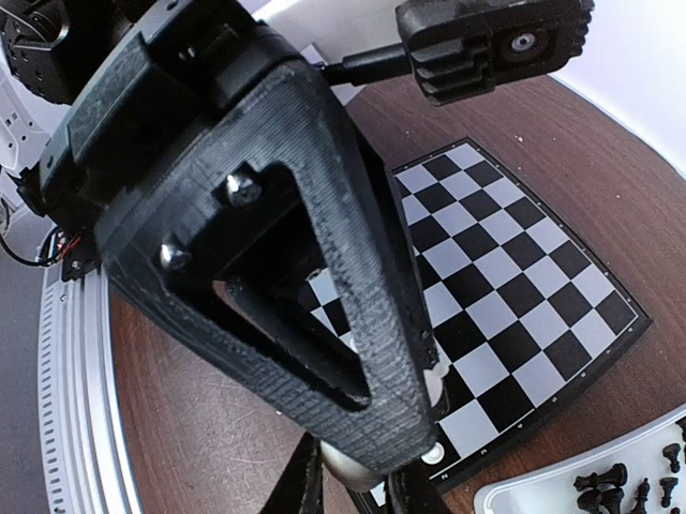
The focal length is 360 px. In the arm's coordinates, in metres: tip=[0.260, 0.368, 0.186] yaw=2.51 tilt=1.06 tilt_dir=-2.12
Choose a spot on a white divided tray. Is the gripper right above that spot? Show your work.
White divided tray: pixel (543, 492)
Going straight down, the gripper lands at: (354, 448)
Gap right in the image ~ 0.111 m
Gap up in the image ~ -0.030 m
Image right, in the arm's axes = (cos(yaw), sin(yaw)) = (cos(2.51), sin(2.51)) = (-0.807, 0.590)
Image up, in the arm's axes = (-sin(yaw), cos(yaw)) = (-0.590, -0.807)
Move = gap right * image right + gap up * image up = 0.111 * (-0.807, 0.590) + (-0.030) * (-0.590, -0.807) = (-0.072, 0.090) m
New position = tip + move = (0.260, 0.368) + (-0.072, 0.090) = (0.188, 0.458) m
Length of the move = sqrt((-0.072)**2 + 0.090**2) = 0.115 m
Lined up (within 0.02 m)? 0.115 >= 0.02, so no
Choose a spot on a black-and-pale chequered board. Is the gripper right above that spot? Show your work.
Black-and-pale chequered board: pixel (532, 318)
Going straight down, the gripper lands at: (354, 448)
Gap right in the image ~ 0.121 m
Gap up in the image ~ 0.104 m
Image right, in the arm's axes = (cos(yaw), sin(yaw)) = (cos(2.51), sin(2.51)) = (-0.807, 0.590)
Image up, in the arm's axes = (-sin(yaw), cos(yaw)) = (-0.590, -0.807)
Move = gap right * image right + gap up * image up = 0.121 * (-0.807, 0.590) + 0.104 * (-0.590, -0.807) = (-0.159, -0.013) m
New position = tip + move = (0.260, 0.368) + (-0.159, -0.013) = (0.101, 0.355) m
Length of the move = sqrt((-0.159)**2 + (-0.013)**2) = 0.160 m
Lined up (within 0.02 m)? 0.160 >= 0.02, so no
